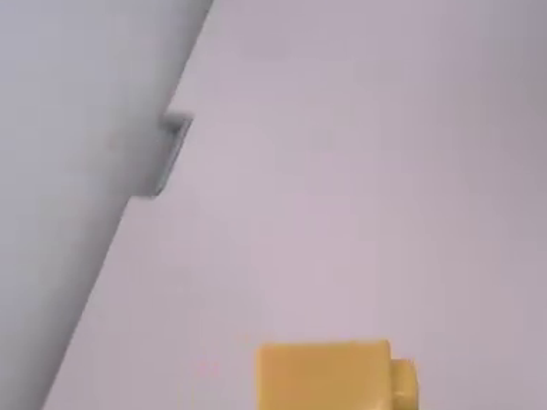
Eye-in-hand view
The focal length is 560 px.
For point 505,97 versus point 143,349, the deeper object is point 143,349.
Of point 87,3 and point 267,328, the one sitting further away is point 87,3.
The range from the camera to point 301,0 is 39.5 cm.
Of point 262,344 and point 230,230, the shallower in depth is point 262,344.
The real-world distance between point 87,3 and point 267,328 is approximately 25.6 cm.
